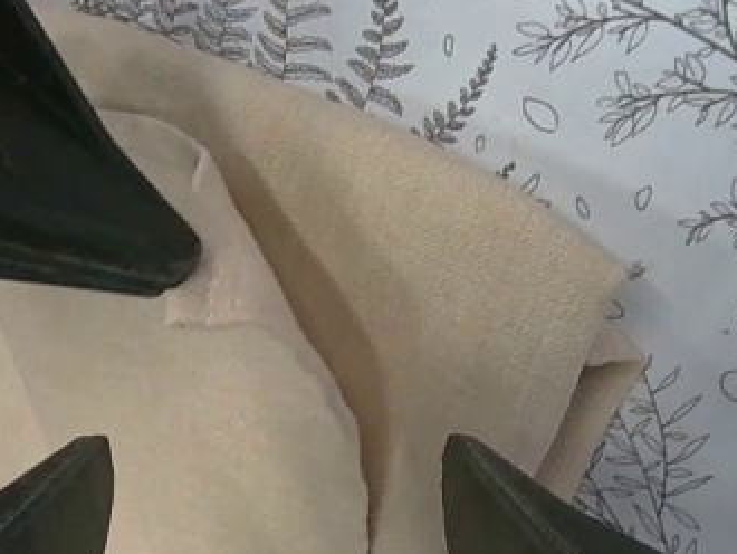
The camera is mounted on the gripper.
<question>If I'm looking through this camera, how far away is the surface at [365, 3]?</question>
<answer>22.9 centimeters</answer>
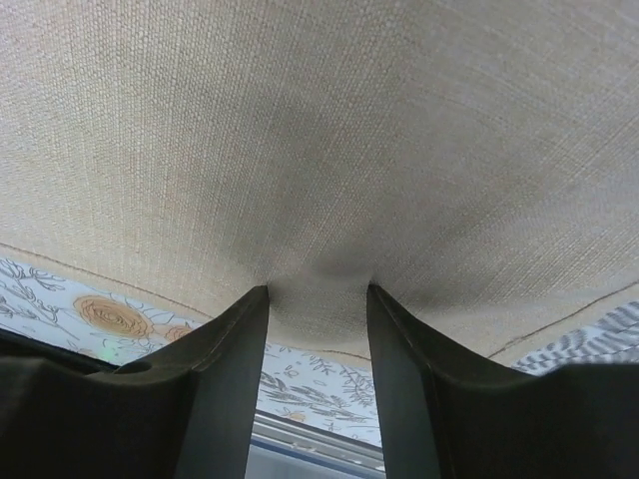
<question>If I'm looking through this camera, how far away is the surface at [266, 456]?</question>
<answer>35.7 centimeters</answer>
